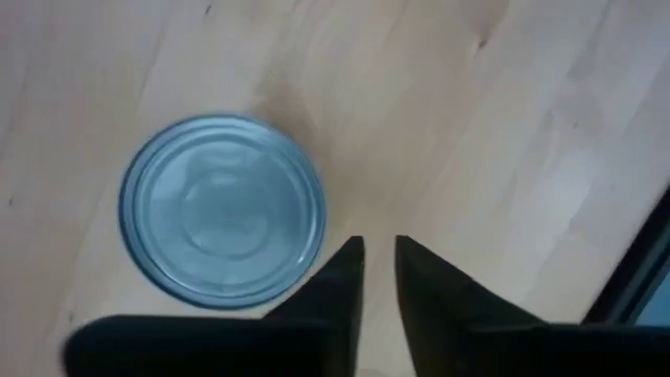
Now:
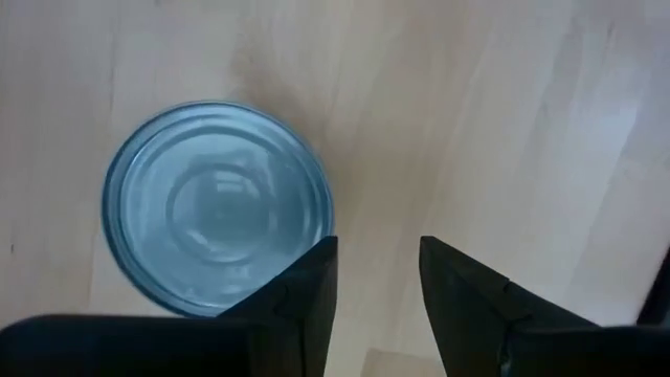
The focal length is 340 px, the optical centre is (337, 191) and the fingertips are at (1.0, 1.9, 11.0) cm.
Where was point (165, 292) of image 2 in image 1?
[162, 274]
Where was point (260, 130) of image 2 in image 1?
[271, 145]
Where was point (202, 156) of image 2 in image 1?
[215, 160]
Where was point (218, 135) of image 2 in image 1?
[232, 143]
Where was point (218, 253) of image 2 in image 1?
[215, 249]
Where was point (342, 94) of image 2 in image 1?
[351, 127]
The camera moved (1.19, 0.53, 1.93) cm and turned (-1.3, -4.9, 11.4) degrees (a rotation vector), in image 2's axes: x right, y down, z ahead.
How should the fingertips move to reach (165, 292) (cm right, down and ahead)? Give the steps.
Same point in image 1: (162, 274)
Lens distortion: small
Corrected for the turn = (162, 274) rotated by (1.3, 4.9, -11.4) degrees = (216, 292)
Shift in x = 216 − 165 = 51 px
Pixels from centre = 216 − 337 = -121 px
Depth = (focal length × move right − pixels from centre × move ahead) / shift = (340 × 1.19 − (-121) × 1.93) / 51 = (404.6 − (-233.53)) / 51 = 638.13 / 51 = 12.5 cm
Right of the camera = (x − centre x) × depth / focal length = (165 − 337) × 12.5 / 340 = -6.3 cm
Down from the camera = (y − centre y) × depth / focal length = (292 − 191) × 12.5 / 340 = 3.7 cm
From the fingertips = (right, down, depth) − fingertips = (-6.3, 3.7, 12.5) − (1.0, 1.9, 11.0) = (-7.3, 1.8, 1.5) cm
Between the fingers? no
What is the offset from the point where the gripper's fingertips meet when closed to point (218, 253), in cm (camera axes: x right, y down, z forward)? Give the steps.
Same point in image 1: (215, 249)
Lens distortion: small
Corrected for the turn = (215, 249) rotated by (1.3, 4.9, -11.4) degrees = (260, 259)
Shift in x = 260 − 218 = 42 px
Pixels from centre = 260 − 337 = -77 px
Depth = (focal length × move right − pixels from centre × move ahead) / shift = (340 × 1.19 − (-77) × 1.93) / 42 = (404.6 − (-148.61)) / 42 = 553.21 / 42 = 13.2 cm
Right of the camera = (x − centre x) × depth / focal length = (218 − 337) × 13.2 / 340 = -4.6 cm
Down from the camera = (y − centre y) × depth / focal length = (253 − 191) × 13.2 / 340 = 2.4 cm
From the fingertips = (right, down, depth) − fingertips = (-4.6, 2.4, 13.2) − (1.0, 1.9, 11.0) = (-5.6, 0.5, 2.2) cm
Between the fingers? no
